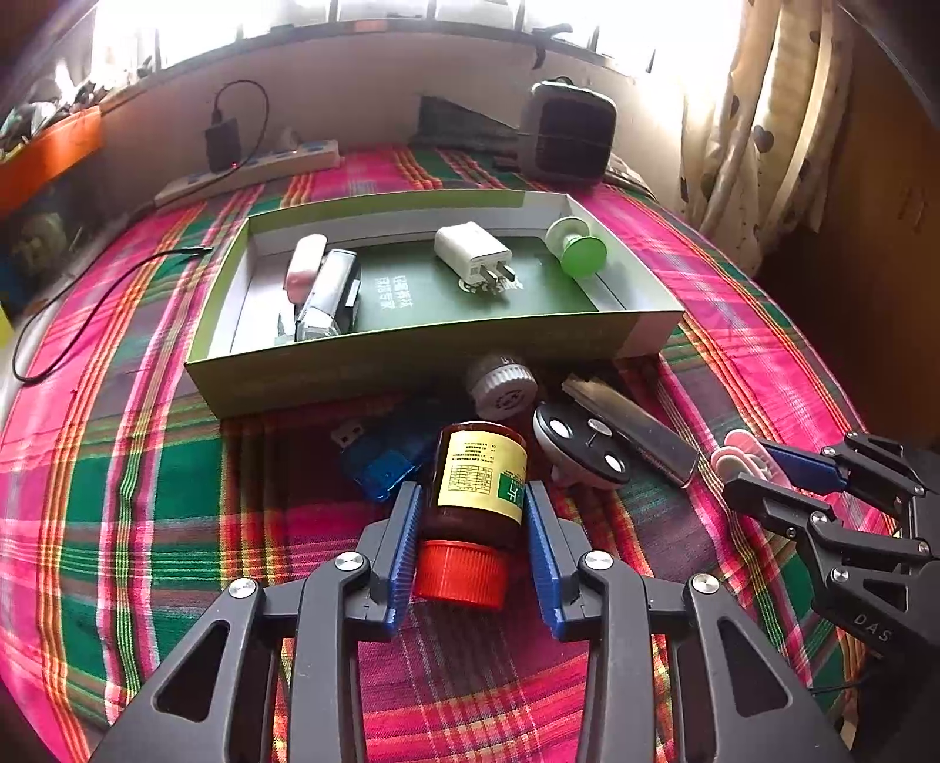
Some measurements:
Q: In terms of distance to the camera, which is greater: the red-capped bottle or the white charger at (474, 255)?
A: The white charger
Q: Let me know the depth of the plaid cloth.
A: 11.9 centimeters
Q: How much jaw opening does the red-capped bottle require?
A: 2.9 centimeters
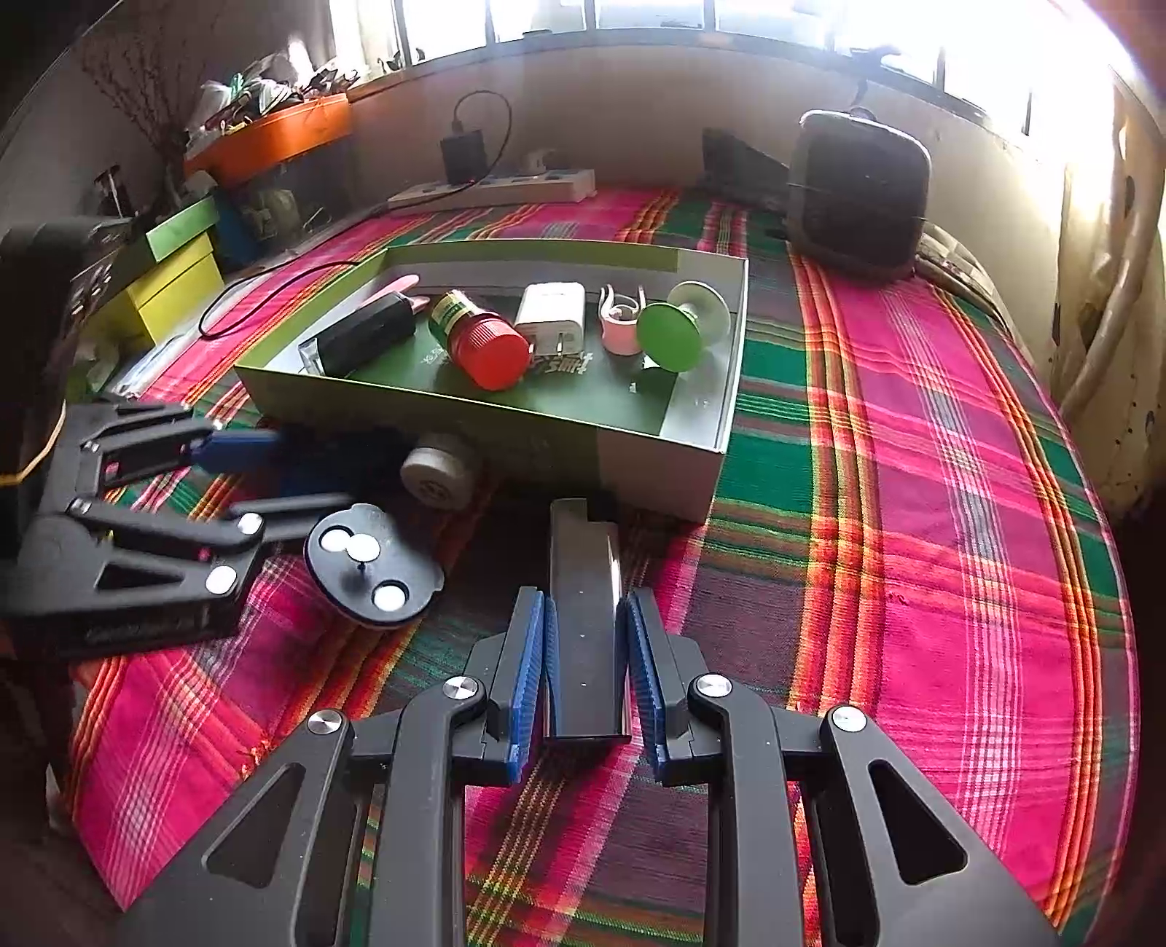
Q: Let me know the depth of the white charger.
A: 19.6 centimeters
Q: How much jaw opening does the white charger require?
A: 3.2 centimeters
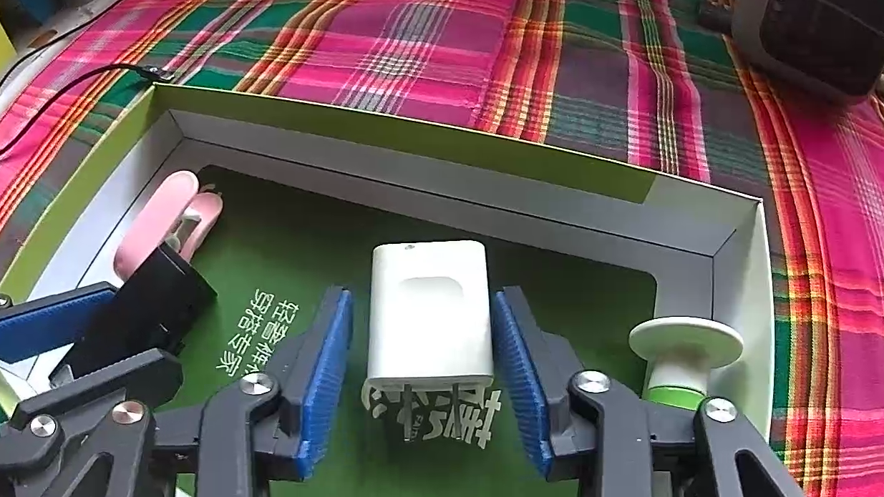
Q: Let me know the depth of the pink clip.
A: 13.4 centimeters
Q: How much jaw opening does the white charger block at (431, 340) require?
A: 3.1 centimeters
